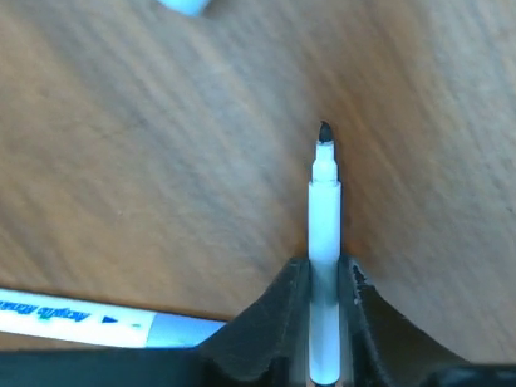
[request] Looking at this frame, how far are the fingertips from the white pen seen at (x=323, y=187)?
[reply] 0.027 metres.
